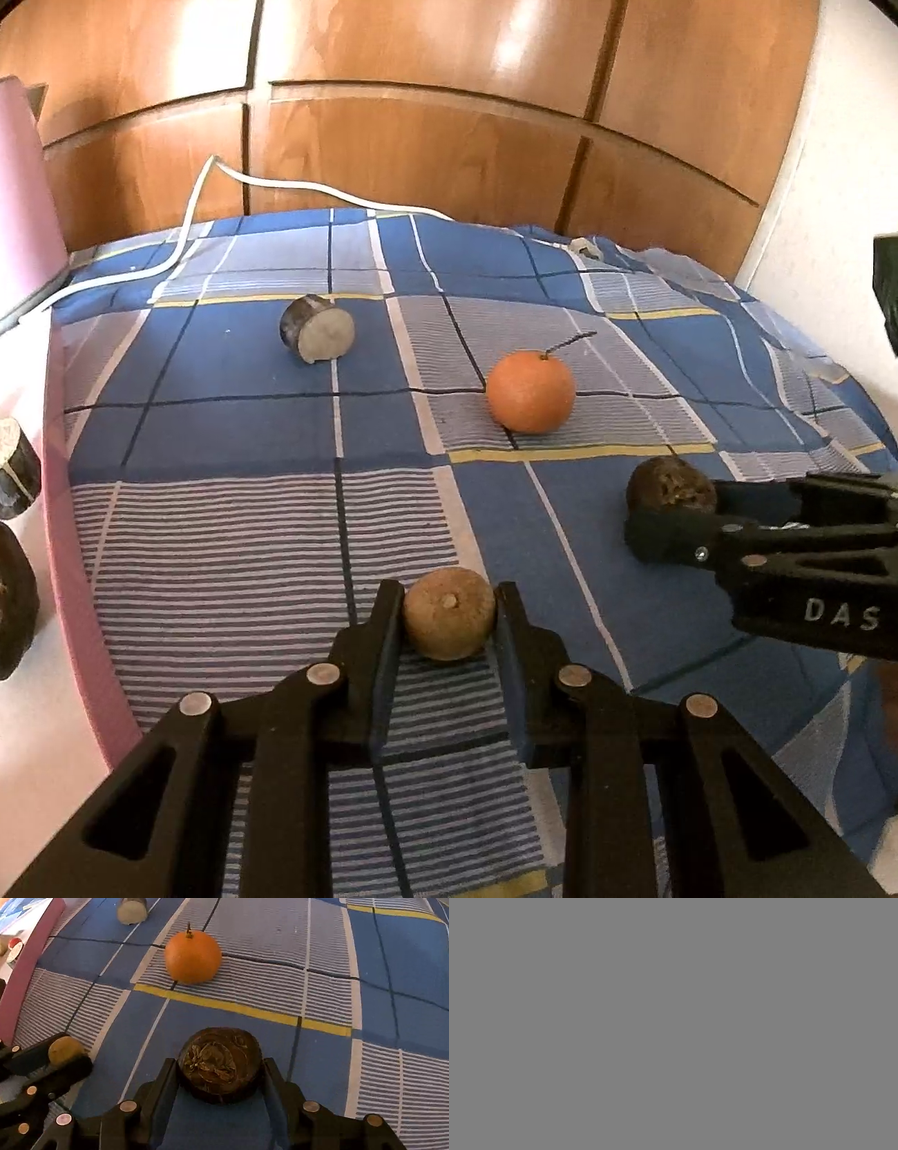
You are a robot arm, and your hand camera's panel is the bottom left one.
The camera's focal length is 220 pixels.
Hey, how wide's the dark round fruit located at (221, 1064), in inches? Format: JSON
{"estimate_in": 1.6}

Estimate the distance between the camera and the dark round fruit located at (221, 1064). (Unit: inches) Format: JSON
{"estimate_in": 4.1}

